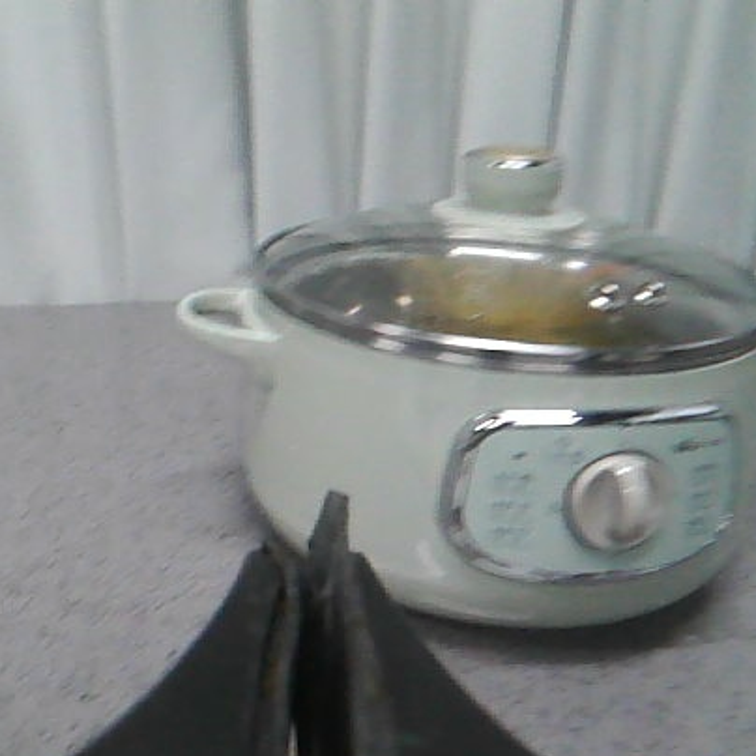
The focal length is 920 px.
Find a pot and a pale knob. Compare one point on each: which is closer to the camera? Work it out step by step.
Pot: pixel (504, 470), depth ≈ 34.3 cm
Pale knob: pixel (511, 180), depth ≈ 40.7 cm
Comparison: 34.3 < 40.7
Answer: pot
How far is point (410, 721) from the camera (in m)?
0.078
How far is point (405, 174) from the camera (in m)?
0.840
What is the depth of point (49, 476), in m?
0.522
